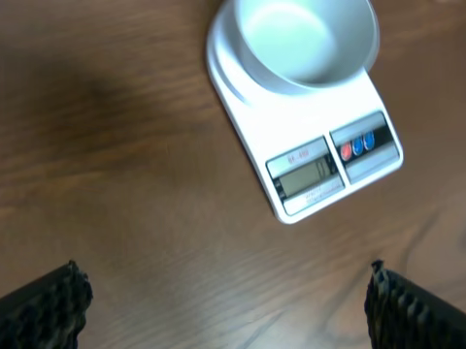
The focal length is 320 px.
Need the left-right offset of the scale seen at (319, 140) wrt the fingertips.
a) left by 8.5 cm
b) right by 8.5 cm
b
distance camera the scale
a) 30.0 cm
b) 53.4 cm
a
